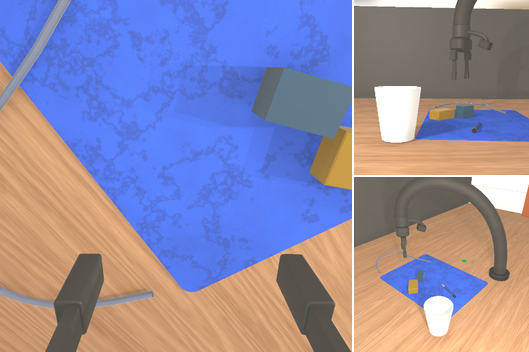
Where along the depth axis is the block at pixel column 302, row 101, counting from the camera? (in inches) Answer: 6.1
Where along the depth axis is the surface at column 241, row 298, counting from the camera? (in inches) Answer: 10.1
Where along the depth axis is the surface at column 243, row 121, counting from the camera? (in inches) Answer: 7.7
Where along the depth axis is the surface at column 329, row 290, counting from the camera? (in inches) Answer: 9.9
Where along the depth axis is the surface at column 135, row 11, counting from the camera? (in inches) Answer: 6.8
